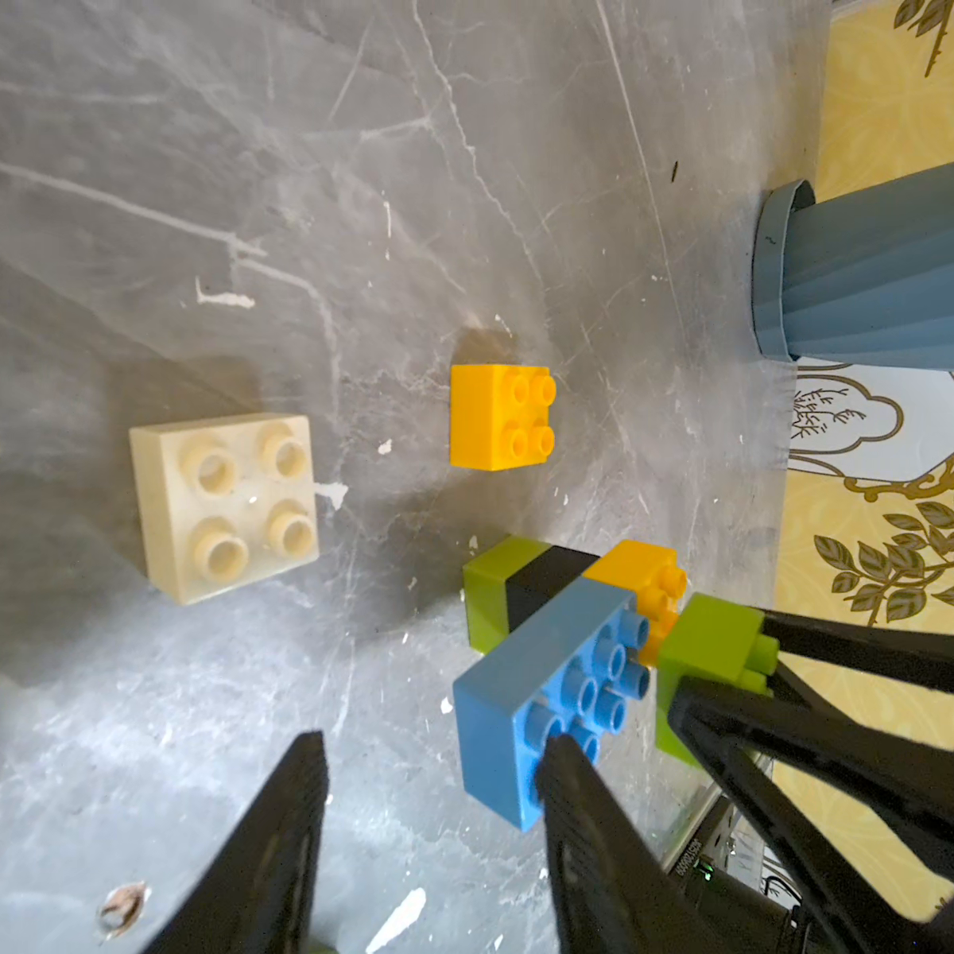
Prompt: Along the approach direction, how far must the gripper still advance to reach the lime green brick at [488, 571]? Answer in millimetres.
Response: Still 88 mm.

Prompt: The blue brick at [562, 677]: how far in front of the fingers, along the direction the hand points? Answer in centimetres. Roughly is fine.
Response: Around 3 cm forward.

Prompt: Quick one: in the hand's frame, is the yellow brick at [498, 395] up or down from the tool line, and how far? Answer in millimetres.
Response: You'd move 31 mm up.

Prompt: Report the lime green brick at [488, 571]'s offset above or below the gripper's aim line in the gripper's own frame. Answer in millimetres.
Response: Move the gripper 26 mm down.

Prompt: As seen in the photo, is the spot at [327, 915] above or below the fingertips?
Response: In the photo, the spot at [327, 915] is below the fingertips.

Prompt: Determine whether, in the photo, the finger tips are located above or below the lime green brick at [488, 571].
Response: In the photo, the finger tips are below the lime green brick at [488, 571].

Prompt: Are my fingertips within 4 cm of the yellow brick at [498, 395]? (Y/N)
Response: N

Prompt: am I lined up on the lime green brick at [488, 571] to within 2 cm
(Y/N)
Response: N

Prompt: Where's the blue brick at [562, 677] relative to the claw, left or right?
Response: Easy: right.

